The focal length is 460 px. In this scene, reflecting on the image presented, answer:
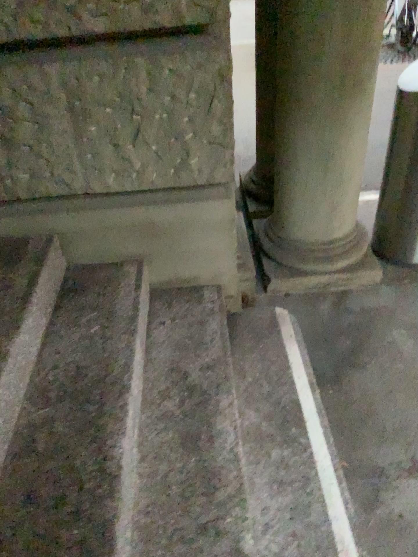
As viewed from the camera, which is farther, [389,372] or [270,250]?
[270,250]

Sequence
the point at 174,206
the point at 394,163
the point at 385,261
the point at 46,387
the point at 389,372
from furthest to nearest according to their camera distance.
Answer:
the point at 385,261 → the point at 394,163 → the point at 389,372 → the point at 174,206 → the point at 46,387

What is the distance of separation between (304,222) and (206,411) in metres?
1.14

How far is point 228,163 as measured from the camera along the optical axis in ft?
5.42

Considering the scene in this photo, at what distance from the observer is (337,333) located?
6.85 ft

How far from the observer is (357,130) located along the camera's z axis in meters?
1.98

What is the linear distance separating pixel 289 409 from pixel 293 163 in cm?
110

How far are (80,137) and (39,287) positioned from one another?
52 cm

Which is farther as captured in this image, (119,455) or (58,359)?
(58,359)

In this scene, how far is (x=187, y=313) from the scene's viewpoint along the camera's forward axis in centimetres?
182

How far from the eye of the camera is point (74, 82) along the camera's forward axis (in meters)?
1.43

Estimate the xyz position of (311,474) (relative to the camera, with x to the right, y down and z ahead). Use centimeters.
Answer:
(32, 63, 144)

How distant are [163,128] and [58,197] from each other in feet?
1.55

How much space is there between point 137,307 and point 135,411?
437 millimetres

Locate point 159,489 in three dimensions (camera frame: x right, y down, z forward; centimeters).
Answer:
(-14, 60, 127)

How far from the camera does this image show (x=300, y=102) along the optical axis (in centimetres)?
192

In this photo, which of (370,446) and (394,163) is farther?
(394,163)

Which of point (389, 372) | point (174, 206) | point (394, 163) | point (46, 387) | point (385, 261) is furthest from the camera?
point (385, 261)

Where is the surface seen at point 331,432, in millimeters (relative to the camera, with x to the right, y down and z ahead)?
(449, 586, 1684)

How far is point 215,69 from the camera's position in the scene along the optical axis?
1.43m

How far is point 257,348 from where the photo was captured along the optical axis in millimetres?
1861

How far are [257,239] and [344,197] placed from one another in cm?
50

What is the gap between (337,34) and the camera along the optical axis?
1723mm
